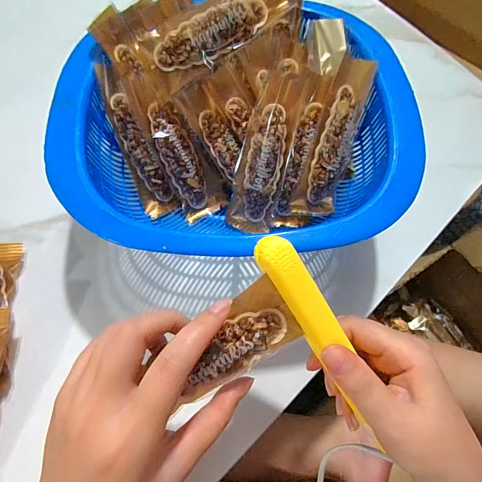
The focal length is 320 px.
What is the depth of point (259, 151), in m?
0.280
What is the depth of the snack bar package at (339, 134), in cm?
28.7
